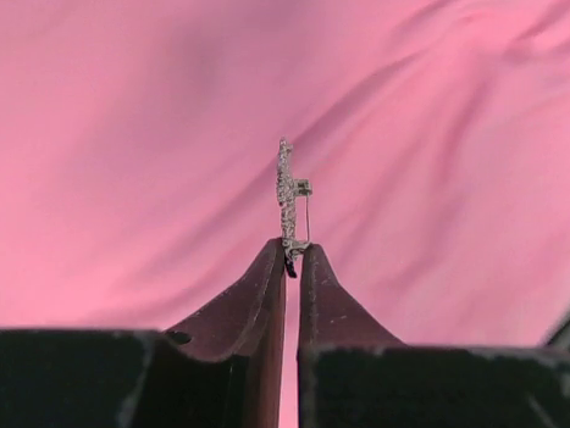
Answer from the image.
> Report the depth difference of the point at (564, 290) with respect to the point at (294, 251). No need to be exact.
207 millimetres
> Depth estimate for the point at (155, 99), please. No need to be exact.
242 millimetres
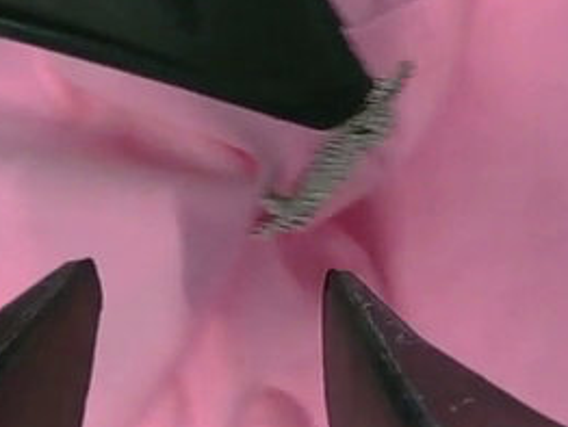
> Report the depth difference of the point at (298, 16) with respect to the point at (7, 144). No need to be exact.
-130 millimetres
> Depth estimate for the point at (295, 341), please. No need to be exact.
261 millimetres
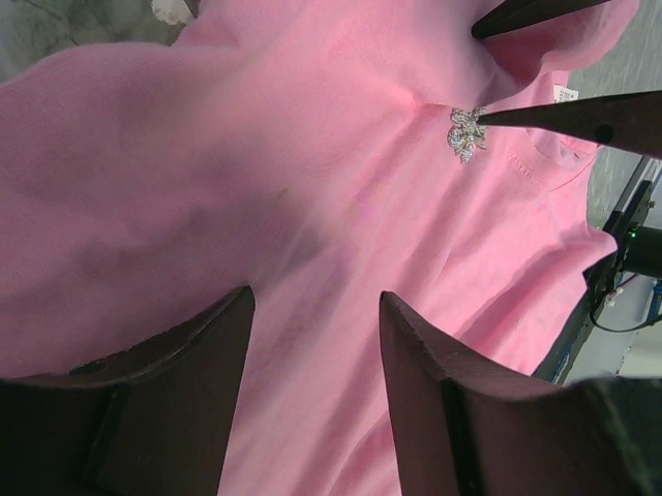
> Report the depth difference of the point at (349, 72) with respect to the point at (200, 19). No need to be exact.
43 millimetres
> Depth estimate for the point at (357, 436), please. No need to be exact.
225 millimetres
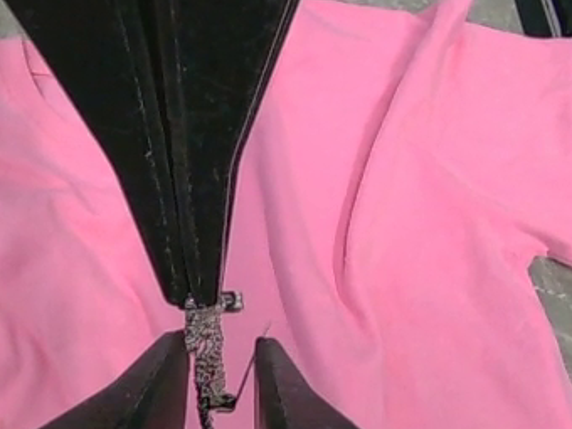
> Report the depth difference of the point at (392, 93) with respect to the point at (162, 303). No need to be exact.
76 millimetres
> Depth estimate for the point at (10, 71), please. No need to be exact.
400 millimetres
